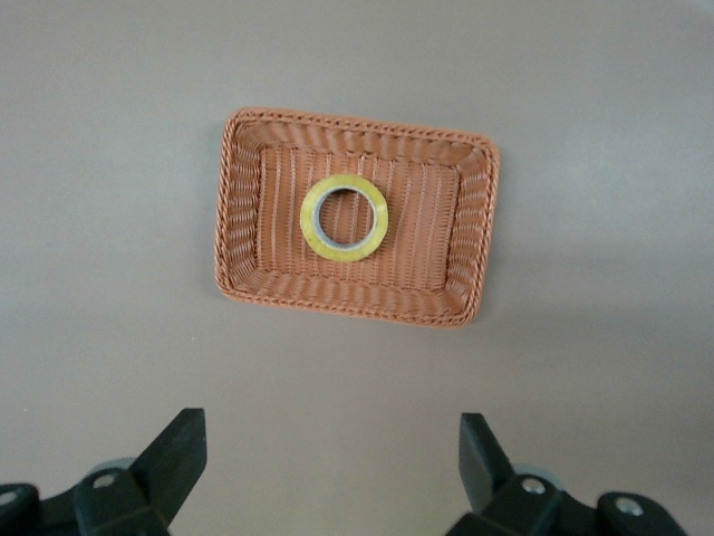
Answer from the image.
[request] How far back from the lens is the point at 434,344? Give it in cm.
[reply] 62.9 centimetres
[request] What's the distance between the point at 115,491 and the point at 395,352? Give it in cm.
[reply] 54.6 centimetres
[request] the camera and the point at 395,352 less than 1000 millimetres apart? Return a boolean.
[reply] True
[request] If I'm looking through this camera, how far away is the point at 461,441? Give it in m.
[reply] 0.146 metres
